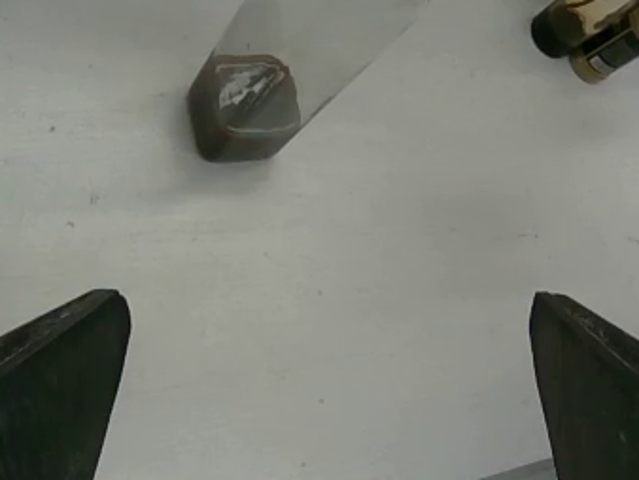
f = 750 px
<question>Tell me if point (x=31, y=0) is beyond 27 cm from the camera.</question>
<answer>yes</answer>
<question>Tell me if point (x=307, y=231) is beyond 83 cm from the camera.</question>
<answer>no</answer>
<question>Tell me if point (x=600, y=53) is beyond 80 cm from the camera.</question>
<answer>no</answer>
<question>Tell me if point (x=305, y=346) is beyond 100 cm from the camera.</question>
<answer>no</answer>
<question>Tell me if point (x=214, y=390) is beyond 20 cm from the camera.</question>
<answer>yes</answer>
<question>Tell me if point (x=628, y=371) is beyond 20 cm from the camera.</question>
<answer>no</answer>
